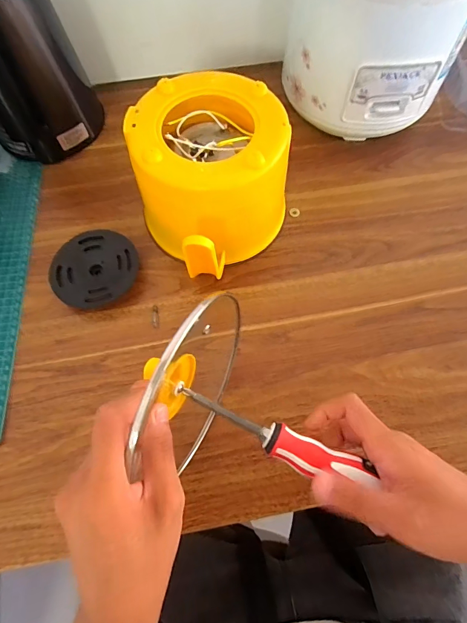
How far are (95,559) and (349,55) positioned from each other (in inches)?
19.41

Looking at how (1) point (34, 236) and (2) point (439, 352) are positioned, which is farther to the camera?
(1) point (34, 236)

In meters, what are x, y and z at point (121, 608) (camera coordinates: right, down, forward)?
(-0.059, 0.157, 0.190)

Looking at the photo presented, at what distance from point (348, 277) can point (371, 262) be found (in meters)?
0.036

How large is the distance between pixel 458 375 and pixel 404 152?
0.305 m

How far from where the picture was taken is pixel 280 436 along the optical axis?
260mm

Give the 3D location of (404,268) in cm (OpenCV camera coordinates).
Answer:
(19.6, -4.9, 41.0)

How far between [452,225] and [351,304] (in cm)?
16.9

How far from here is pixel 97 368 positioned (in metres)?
0.365

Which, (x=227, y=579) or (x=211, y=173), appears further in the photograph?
(x=227, y=579)

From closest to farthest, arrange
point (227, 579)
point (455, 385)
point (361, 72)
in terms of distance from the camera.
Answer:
point (455, 385), point (361, 72), point (227, 579)

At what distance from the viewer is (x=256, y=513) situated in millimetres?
314

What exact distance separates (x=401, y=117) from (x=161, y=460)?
1.532 ft

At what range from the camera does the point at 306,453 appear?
0.842 ft

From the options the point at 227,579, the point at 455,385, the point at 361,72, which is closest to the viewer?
the point at 455,385

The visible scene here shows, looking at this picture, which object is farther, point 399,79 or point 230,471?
point 399,79

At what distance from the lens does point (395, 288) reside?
398mm

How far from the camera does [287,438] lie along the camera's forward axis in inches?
10.25

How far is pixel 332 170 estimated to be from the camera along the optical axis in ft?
1.550

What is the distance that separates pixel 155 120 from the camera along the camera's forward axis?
0.343 meters

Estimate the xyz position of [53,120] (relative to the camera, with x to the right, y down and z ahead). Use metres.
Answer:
(-0.229, -0.244, 0.458)

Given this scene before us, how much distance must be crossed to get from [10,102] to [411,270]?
0.480 meters

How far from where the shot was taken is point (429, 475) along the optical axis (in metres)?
0.226
